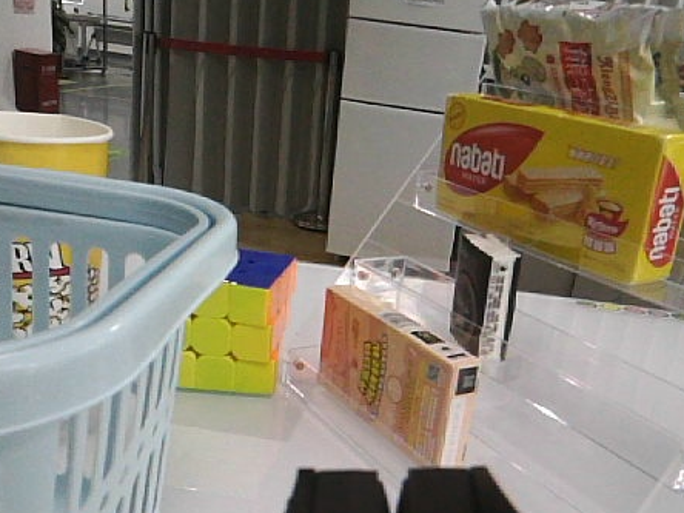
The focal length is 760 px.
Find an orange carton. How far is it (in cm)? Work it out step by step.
Location: (587, 190)
Opposite edges: (549, 252), (576, 115)
Apparent size = sqrt((576 - 549)^2 + (252 - 115)^2) = 140 px
Physical size: about 9.0 cm
Depth = focal length * physical size / apparent size = 760 * 9.0 / 140 = 48.9 cm
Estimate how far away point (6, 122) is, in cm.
59.1
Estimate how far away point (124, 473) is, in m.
0.31
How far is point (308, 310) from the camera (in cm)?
76.4
